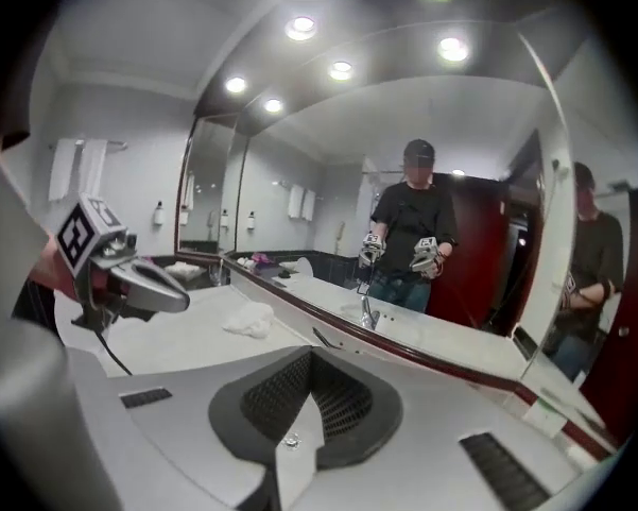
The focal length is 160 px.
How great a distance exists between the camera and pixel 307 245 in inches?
84.42

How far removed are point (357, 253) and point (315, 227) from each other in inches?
25.94

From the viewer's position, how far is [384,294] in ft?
3.212

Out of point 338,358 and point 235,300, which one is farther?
point 235,300

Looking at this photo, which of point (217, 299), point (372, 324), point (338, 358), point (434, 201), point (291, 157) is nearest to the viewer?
point (338, 358)

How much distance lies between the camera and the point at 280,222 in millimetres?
1729

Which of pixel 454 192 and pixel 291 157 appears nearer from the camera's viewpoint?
pixel 454 192

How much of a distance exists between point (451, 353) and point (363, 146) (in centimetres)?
198.1

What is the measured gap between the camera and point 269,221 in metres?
1.616

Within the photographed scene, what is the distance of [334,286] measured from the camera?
1108 mm

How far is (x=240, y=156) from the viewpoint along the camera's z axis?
1.229 metres

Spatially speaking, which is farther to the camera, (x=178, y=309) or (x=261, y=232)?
(x=261, y=232)

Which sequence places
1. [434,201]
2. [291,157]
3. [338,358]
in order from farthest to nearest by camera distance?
[291,157] → [434,201] → [338,358]

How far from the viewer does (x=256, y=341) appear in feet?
1.483

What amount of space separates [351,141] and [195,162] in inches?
61.44

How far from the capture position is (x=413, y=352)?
0.306 metres

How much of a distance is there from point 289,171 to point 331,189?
613 mm

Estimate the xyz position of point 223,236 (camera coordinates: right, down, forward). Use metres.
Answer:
(-0.888, -0.186, 1.350)

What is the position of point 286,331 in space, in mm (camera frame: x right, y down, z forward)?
(-118, 275, 532)

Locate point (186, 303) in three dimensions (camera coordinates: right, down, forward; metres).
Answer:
(-0.167, 0.059, 0.160)

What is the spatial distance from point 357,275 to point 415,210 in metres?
1.523

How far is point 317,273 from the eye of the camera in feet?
7.330

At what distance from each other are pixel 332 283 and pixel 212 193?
5.656ft
